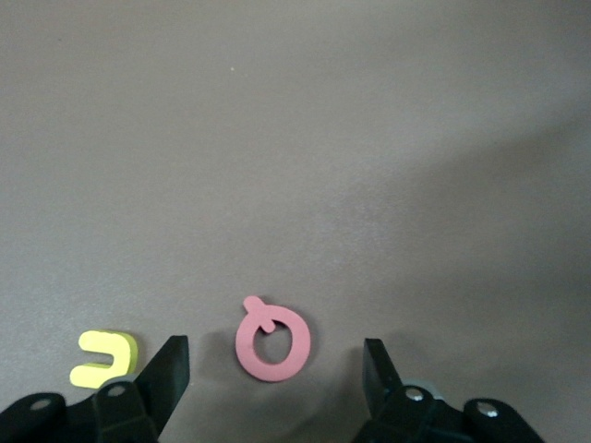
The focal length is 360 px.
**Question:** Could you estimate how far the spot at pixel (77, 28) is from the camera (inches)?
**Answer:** About 7.9 in

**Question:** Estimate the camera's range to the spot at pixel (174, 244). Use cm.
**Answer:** About 17.2 cm

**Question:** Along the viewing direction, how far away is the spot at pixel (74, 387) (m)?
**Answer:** About 0.156 m

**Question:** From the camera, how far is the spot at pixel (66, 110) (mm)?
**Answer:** About 188 mm

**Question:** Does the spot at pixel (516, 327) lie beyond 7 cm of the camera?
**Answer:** Yes

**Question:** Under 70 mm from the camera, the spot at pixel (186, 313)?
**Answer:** No

